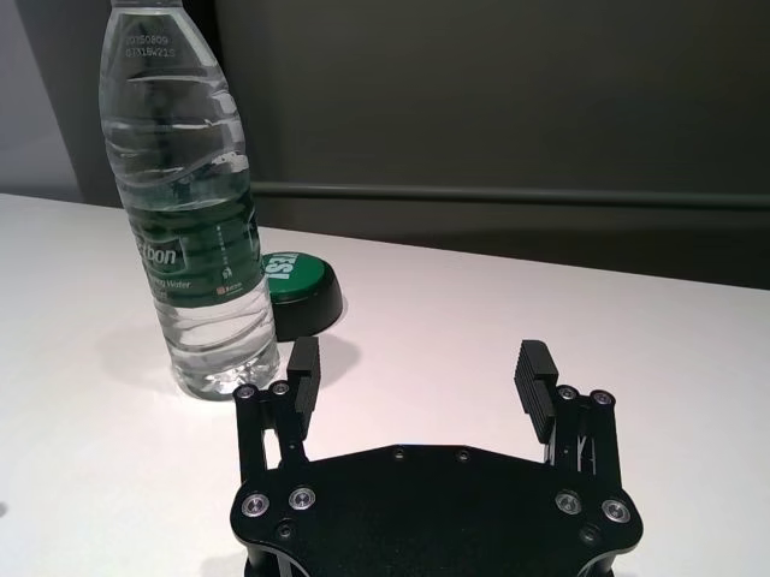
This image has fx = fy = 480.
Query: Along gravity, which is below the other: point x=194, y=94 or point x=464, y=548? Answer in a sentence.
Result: Point x=464, y=548 is lower.
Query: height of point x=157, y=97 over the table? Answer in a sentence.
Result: Its height is 165 millimeters.
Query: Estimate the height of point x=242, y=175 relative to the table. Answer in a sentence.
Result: It's 126 millimeters up.
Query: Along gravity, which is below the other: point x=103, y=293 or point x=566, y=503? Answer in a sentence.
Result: It's point x=103, y=293.
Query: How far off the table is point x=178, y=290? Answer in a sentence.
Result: Its height is 77 millimeters.
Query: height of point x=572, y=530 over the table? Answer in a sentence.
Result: It's 103 millimeters up.
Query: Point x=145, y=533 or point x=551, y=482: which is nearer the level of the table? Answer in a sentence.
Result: Point x=145, y=533 is lower.
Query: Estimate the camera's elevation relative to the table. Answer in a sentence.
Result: The camera is at 192 millimeters.
